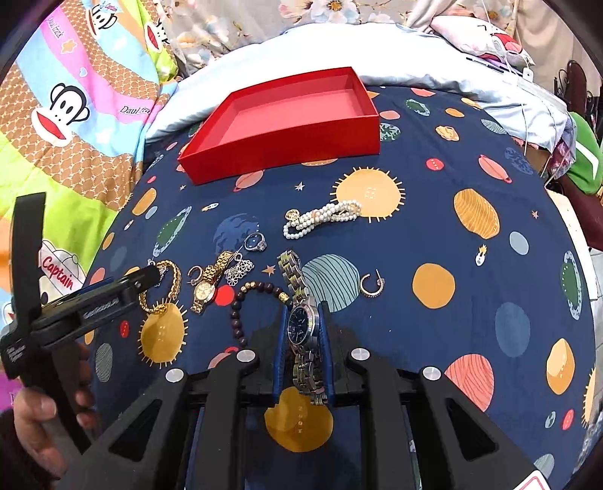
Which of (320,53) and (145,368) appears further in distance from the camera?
(320,53)

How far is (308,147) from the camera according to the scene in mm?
232

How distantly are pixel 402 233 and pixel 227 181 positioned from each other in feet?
0.69

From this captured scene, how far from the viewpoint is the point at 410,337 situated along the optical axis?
137 mm

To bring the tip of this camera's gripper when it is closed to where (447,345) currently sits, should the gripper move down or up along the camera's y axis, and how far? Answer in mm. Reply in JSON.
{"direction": "down", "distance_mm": 25}

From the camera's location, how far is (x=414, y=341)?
0.443 feet

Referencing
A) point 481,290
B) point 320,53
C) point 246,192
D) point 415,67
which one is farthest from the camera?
point 320,53

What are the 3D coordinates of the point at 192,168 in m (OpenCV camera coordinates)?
(-0.139, -0.107, 0.258)

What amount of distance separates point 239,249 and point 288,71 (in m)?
0.46

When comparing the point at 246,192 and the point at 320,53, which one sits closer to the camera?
the point at 246,192

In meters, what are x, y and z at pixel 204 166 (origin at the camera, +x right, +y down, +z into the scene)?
(-0.121, -0.108, 0.256)

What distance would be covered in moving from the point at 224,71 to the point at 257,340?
898 mm

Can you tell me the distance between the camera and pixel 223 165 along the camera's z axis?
256 millimetres

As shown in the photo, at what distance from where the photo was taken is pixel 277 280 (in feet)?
0.60

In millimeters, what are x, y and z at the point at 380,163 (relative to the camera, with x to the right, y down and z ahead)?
(82, -95, 225)

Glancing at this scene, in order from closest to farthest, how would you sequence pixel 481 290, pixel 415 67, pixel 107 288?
pixel 107 288 < pixel 481 290 < pixel 415 67

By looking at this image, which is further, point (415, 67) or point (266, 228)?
point (415, 67)

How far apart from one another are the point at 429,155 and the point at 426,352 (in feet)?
0.68

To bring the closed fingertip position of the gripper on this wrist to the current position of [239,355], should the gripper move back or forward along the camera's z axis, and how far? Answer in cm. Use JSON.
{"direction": "back", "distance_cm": 5.7}

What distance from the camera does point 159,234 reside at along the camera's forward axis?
0.834 ft

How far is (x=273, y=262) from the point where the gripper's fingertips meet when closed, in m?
0.08

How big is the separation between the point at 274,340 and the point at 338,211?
141 mm

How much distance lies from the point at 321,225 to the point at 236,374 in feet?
0.51

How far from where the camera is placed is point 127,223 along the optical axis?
298 millimetres

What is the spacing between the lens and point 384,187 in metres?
0.21

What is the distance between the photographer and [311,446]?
4.43 inches

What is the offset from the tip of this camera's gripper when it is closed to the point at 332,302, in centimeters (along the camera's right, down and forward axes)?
(2.0, -0.2, 3.5)
